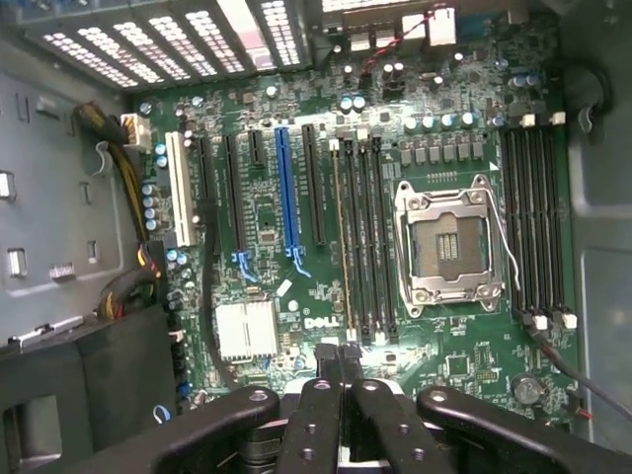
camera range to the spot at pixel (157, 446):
8 centimetres.
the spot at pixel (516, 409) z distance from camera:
30 centimetres.
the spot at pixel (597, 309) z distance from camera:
27 centimetres.
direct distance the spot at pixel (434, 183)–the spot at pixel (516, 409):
19 centimetres.
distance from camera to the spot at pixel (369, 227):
29 centimetres.
